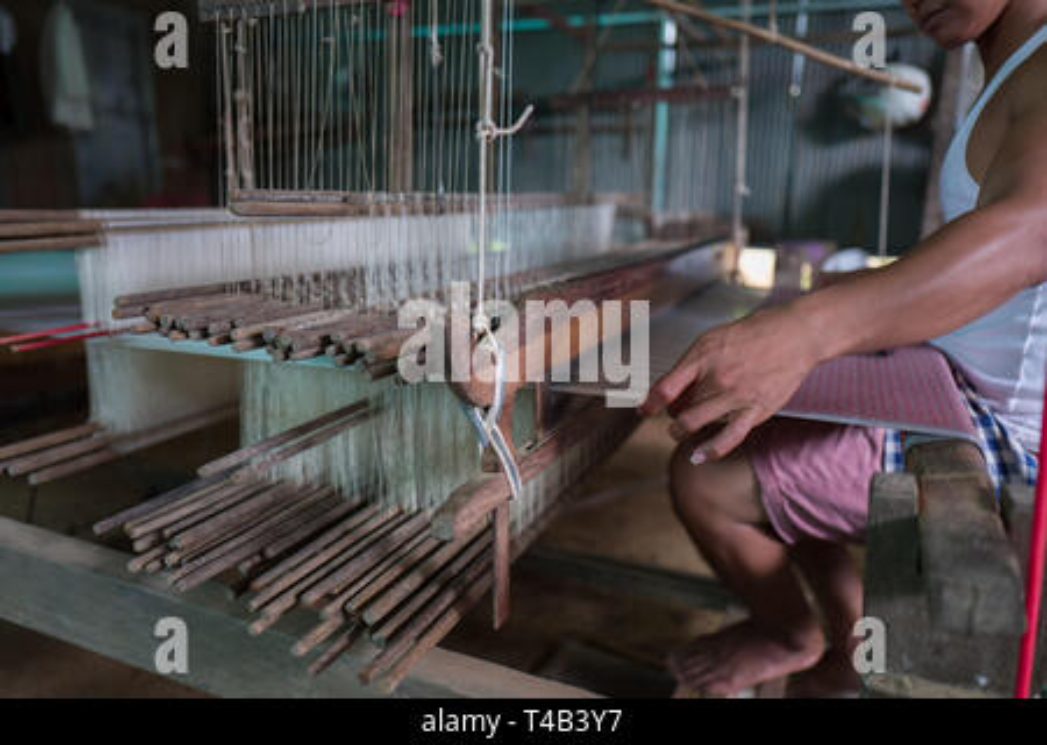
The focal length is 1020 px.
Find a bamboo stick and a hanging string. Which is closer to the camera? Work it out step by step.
Bamboo stick: at (280, 438), depth ≈ 129.1 cm
Hanging string: at (885, 178), depth ≈ 206.1 cm
Compare the depths: 129.1 < 206.1
Answer: bamboo stick
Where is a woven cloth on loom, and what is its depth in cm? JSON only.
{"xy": [829, 382], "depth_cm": 124.4}
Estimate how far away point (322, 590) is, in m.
1.136
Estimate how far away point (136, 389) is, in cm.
167.9
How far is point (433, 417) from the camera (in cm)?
136.5
